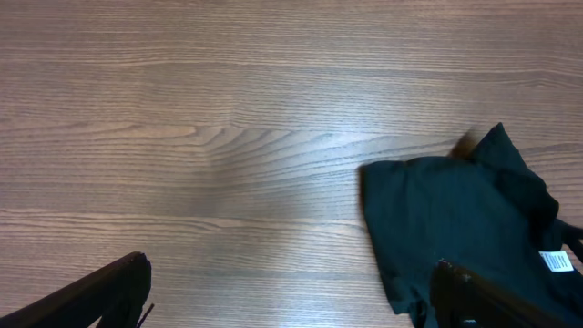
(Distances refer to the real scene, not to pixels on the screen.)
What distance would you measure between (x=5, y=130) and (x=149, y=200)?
0.214m

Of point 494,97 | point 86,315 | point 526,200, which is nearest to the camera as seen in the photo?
point 86,315

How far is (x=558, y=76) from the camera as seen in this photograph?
0.423 metres

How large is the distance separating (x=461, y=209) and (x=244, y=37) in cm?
37.1

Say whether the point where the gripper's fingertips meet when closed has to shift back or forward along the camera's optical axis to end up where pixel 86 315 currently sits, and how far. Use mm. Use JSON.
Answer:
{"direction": "back", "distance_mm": 28}

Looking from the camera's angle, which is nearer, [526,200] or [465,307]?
[465,307]

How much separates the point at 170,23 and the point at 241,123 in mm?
170

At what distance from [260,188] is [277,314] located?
0.573 feet

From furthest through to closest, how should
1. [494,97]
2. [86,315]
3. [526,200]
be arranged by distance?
[494,97], [526,200], [86,315]

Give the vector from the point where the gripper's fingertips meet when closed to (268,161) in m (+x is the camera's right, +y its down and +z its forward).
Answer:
(-0.033, -0.038, 0.311)

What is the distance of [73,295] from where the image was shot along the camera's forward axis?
0.064 m

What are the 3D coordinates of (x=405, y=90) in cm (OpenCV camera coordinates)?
(15.9, -10.4, 41.5)

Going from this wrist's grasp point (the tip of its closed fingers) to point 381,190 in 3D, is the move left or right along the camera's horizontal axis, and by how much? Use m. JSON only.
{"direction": "right", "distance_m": 0.116}

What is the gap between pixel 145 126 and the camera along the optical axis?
0.401 meters

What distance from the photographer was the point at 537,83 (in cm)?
42.2

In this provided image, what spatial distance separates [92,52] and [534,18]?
626 mm

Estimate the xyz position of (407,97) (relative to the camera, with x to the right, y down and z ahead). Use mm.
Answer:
(161, -95, 415)

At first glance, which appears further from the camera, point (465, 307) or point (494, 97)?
point (494, 97)

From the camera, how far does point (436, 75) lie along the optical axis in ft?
1.369

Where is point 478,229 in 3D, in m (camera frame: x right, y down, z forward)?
(0.243, 0.084, 0.384)

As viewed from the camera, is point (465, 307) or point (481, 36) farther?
point (481, 36)

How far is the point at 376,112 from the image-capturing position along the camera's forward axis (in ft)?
1.355

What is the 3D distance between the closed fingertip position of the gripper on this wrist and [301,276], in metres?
0.332

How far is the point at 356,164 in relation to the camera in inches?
16.16

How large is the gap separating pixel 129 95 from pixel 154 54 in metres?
0.065

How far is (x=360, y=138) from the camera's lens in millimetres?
411

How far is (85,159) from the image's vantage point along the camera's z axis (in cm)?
39.7
